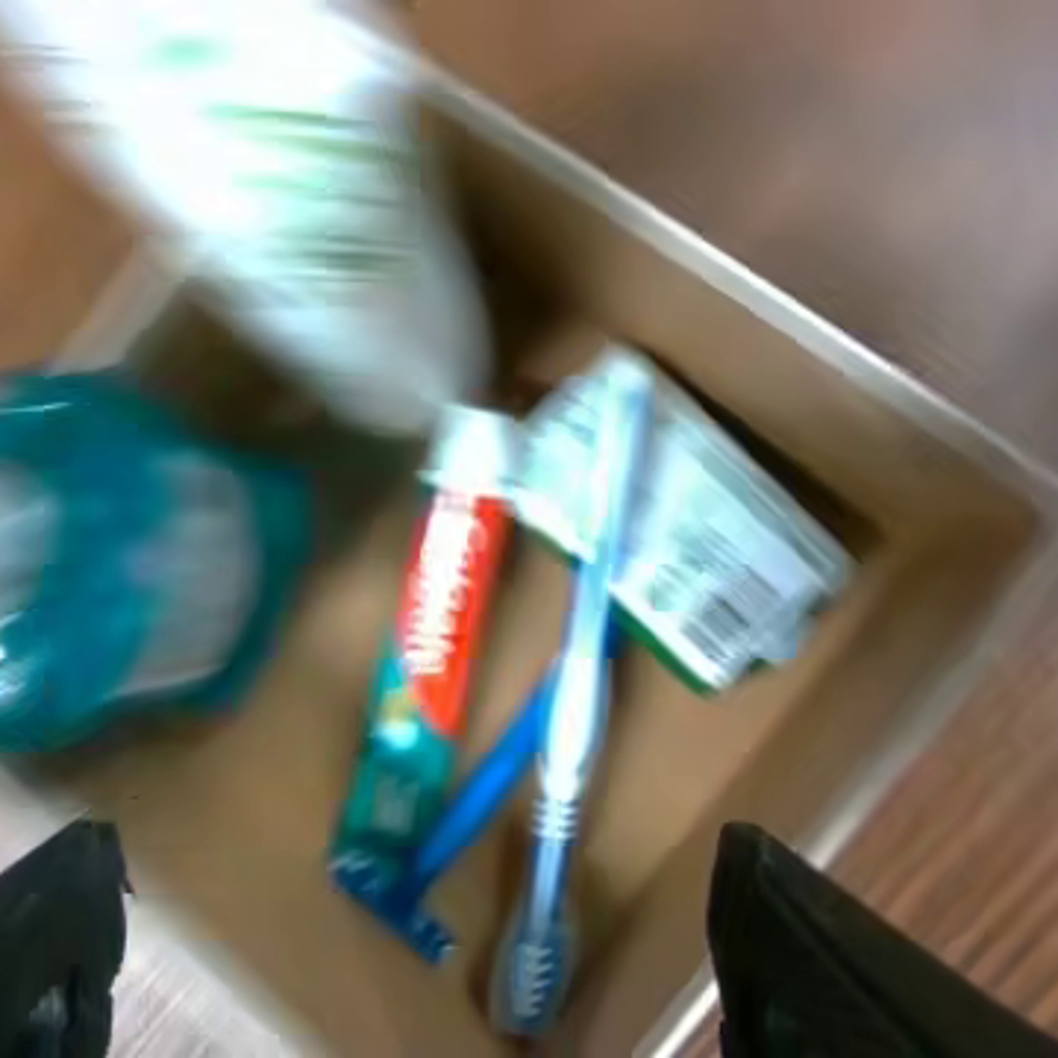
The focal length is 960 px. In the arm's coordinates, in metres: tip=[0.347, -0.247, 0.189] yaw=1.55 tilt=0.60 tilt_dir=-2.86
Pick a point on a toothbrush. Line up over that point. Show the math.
Toothbrush: at (574, 677)
Spot straight below the gripper: (543, 725)
Offset right in the picture ≈ 0.009 m
Offset up in the picture ≈ 0.014 m
Picture right, in the arm's axes = (cos(yaw), sin(yaw)) = (cos(1.55), sin(1.55)) = (0.021, 1.000)
Picture up, in the arm's axes = (-sin(yaw), cos(yaw)) = (-1.000, 0.021)
Move = offset right · picture right + offset up · picture up = 0.009 · (0.021, 1.000) + 0.014 · (-1.000, 0.021) = (-0.014, 0.009) m
New position = tip + move = (0.347, -0.247) + (-0.014, 0.009) = (0.333, -0.238) m
Length of the move = √((-0.014)² + 0.009²) = 0.017 m
Lined up to begin with (within 0.02 m)? 0.017 < 0.02, so yes
